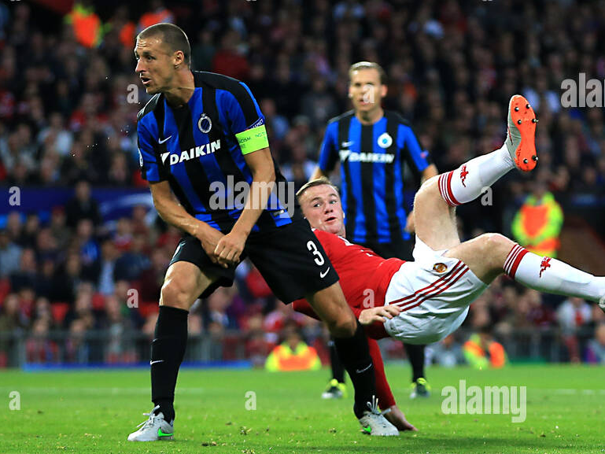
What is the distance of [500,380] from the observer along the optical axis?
14494mm

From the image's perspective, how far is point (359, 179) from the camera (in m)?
11.2

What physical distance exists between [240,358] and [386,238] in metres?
7.06

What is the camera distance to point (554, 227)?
2040cm

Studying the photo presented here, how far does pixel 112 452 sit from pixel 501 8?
65.6 ft

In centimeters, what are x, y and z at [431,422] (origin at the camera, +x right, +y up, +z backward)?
(86, -130, -870)

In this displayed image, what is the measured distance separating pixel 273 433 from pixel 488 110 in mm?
14933

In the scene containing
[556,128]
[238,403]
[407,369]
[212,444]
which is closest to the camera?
[212,444]

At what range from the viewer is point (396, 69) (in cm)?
2275

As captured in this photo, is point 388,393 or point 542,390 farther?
point 542,390

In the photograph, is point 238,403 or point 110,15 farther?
point 110,15

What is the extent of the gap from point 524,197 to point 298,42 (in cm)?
521

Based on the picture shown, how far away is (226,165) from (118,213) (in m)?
11.1

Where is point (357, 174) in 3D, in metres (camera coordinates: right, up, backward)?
(0.47, 0.45, -11.22)

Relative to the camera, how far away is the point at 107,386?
13.6 metres

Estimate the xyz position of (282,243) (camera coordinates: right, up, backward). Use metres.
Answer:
(-0.11, -0.09, -7.31)

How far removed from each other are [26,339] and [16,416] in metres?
8.01

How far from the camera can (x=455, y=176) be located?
7.36 m

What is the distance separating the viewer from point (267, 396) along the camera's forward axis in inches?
465

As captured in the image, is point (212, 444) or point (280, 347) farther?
point (280, 347)

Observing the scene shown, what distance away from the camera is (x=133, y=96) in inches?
713

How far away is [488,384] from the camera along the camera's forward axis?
13350mm

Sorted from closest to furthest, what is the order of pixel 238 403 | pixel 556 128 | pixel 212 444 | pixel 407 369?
pixel 212 444 → pixel 238 403 → pixel 407 369 → pixel 556 128
